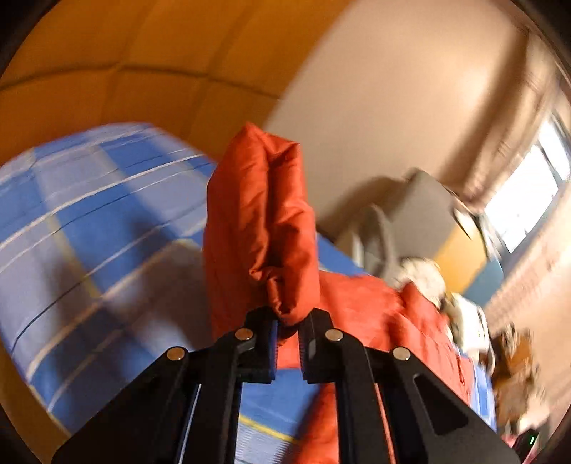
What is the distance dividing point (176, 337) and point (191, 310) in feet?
0.13

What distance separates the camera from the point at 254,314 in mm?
90

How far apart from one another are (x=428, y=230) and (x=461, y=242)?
0.27 metres

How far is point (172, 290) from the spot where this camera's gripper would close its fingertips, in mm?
172

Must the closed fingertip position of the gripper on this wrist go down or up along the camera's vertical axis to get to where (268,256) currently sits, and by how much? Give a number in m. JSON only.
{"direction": "up", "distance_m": 0.027}

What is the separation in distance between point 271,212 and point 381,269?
70.7 centimetres

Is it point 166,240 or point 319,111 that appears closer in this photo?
point 166,240

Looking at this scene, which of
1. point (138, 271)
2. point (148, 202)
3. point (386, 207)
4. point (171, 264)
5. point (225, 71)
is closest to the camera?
point (138, 271)

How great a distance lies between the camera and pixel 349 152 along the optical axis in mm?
1322

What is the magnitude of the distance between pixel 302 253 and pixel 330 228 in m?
1.54

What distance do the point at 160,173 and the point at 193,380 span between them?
16.23 inches

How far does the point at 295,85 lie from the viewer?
48.27 inches

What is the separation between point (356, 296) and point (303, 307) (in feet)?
0.99

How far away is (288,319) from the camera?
0.09 meters

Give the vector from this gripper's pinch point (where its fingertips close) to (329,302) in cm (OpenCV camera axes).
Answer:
(6.5, 5.9, 17.9)

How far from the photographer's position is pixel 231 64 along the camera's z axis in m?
0.66

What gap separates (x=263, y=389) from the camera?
8.00 inches

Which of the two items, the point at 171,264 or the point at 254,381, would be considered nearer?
the point at 254,381

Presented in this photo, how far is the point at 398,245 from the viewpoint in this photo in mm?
1085

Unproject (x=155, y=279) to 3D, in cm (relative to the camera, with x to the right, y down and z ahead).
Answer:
(-15.6, 4.9, 22.9)

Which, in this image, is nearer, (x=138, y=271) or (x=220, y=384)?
(x=220, y=384)

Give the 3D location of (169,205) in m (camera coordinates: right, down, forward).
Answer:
(-0.191, -0.056, 0.326)

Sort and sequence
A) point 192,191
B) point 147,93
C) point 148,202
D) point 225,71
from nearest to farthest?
point 148,202
point 192,191
point 147,93
point 225,71

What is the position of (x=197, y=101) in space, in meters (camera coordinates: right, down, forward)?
(-0.342, -0.536, 0.680)

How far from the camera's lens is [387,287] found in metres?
0.45

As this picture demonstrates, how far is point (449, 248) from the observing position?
1030 mm

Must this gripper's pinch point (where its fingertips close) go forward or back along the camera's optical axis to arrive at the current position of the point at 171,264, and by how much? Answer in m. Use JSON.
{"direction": "forward", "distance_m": 0.126}
